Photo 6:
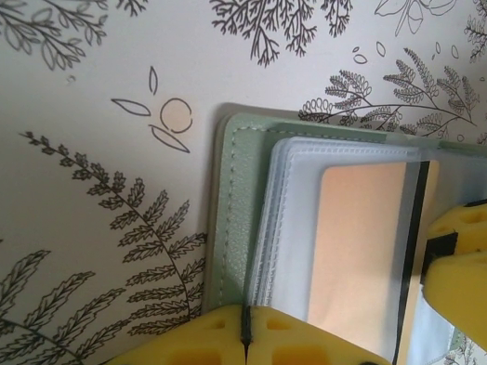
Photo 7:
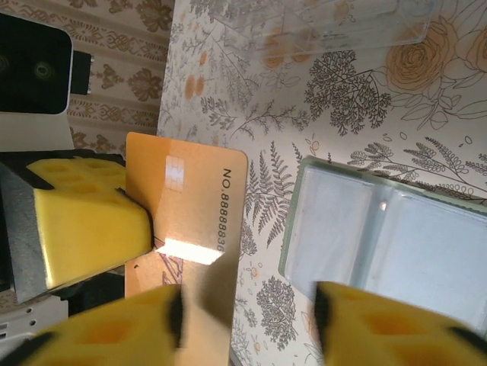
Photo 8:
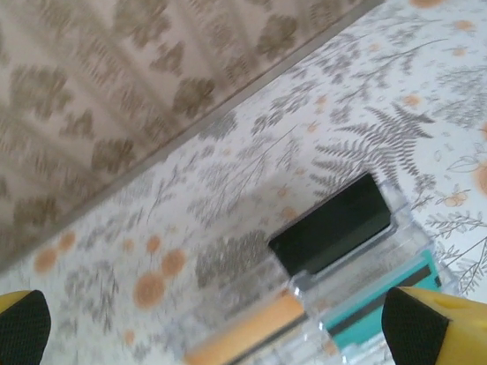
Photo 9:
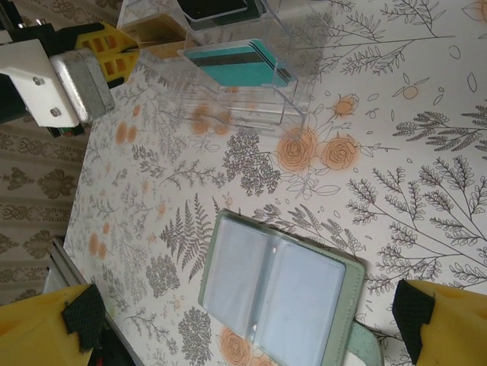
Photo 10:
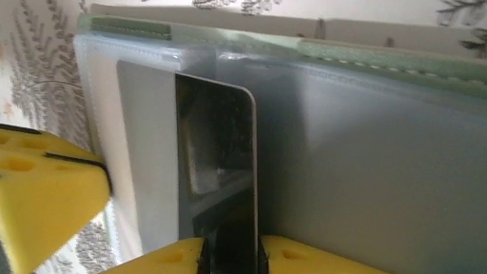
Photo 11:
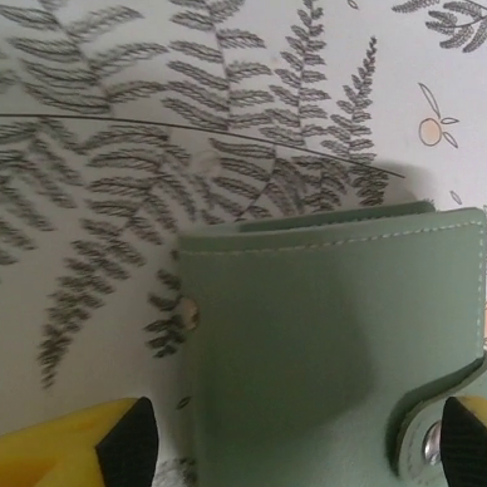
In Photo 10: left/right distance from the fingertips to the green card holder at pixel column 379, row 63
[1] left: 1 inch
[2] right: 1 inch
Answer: 2
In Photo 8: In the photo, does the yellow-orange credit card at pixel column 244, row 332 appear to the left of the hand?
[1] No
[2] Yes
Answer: 1
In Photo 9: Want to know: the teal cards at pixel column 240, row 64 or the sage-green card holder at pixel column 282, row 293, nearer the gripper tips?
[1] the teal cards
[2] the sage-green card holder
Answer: 2
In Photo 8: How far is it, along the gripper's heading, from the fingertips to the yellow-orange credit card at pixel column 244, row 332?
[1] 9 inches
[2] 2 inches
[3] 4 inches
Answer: 3
